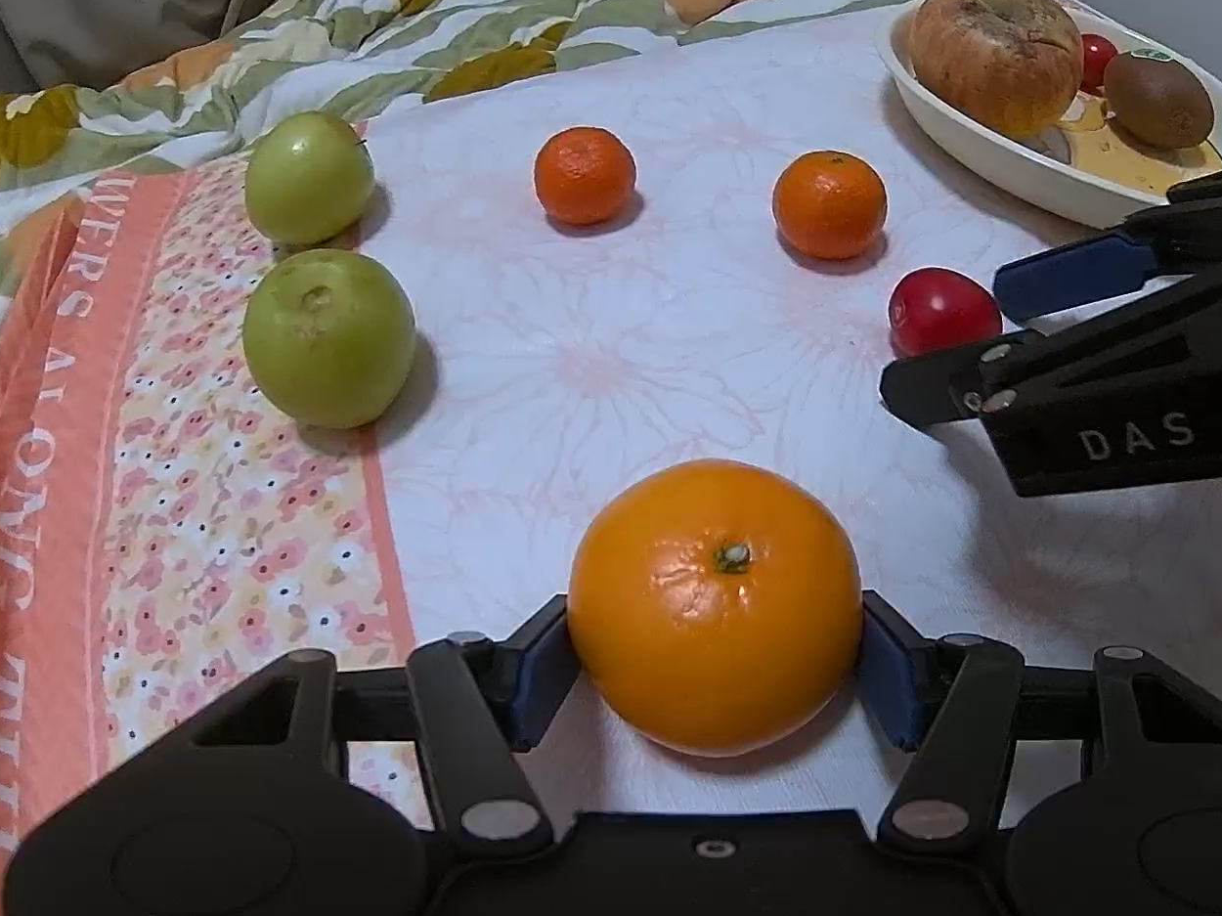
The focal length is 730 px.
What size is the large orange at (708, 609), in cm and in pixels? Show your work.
Actual size ≈ 5.4 cm
Endpoints: (582, 666), (850, 547)
Size in the image = sqrt((850 - 582)^2 + (666 - 547)^2) = 293 px
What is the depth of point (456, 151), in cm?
29.2
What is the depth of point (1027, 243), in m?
0.246
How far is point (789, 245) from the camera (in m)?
0.245
